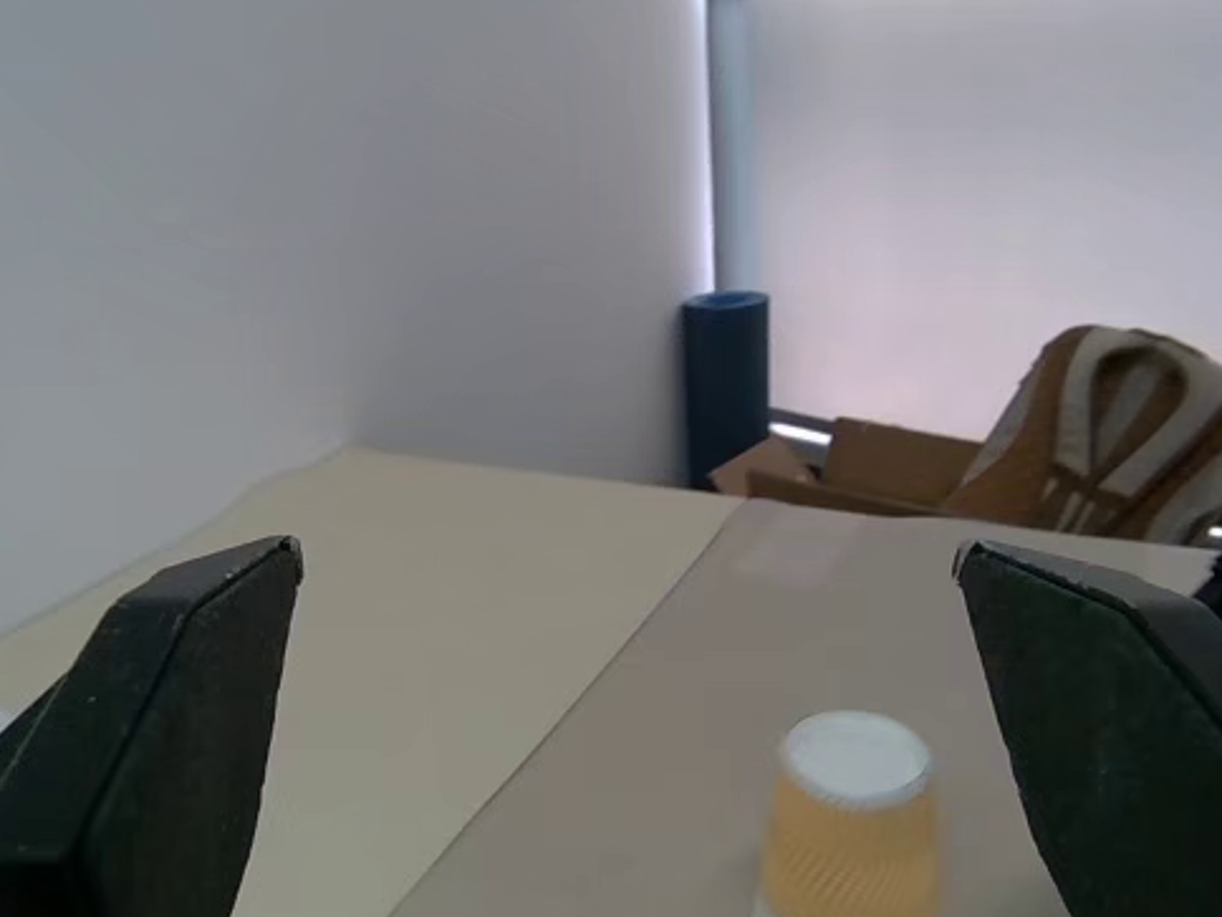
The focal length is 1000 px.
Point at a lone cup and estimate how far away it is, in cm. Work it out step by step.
Location: (847, 862)
Edge pixels: (761, 856), (940, 856)
Size in pixels = 940 − 761 = 179 px
Real size ≈ 6.3 cm
Distance from the camera = focal length × real size ÷ size in pixels = 1000 × 6.3 ÷ 179 = 35.2 cm
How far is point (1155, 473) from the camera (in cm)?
100.2
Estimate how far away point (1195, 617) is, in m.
0.08
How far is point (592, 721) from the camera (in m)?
0.53
